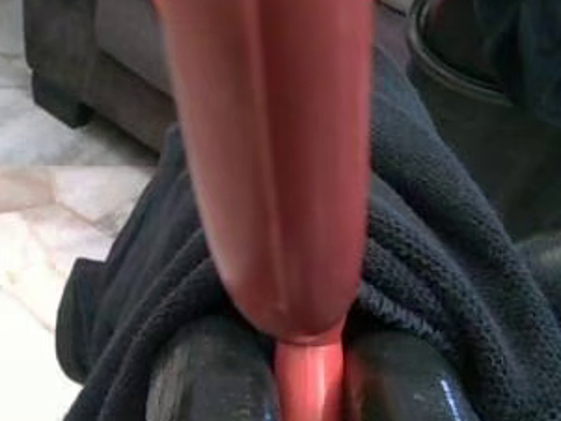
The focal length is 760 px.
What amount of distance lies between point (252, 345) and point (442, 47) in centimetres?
78.1

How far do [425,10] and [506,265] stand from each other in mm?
803

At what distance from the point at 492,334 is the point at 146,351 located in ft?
0.14

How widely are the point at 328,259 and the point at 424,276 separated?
0.02m

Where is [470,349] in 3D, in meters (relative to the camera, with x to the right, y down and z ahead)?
(0.023, 0.017, 0.091)

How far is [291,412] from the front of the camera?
75 mm

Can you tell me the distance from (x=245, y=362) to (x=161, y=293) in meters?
0.02

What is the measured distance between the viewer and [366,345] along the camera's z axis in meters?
0.08

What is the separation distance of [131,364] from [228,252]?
0.081 feet

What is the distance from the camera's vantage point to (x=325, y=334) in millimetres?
80

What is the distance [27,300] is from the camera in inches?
45.74

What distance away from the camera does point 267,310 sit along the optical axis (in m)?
0.08

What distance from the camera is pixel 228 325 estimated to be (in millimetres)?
79

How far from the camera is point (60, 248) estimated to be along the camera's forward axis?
1.28 m

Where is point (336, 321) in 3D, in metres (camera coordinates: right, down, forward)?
(0.006, 0.012, 0.079)

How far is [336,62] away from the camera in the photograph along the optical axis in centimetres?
6.2

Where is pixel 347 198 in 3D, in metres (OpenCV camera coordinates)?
(0.006, -0.001, 0.070)

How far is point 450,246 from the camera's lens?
0.11 m
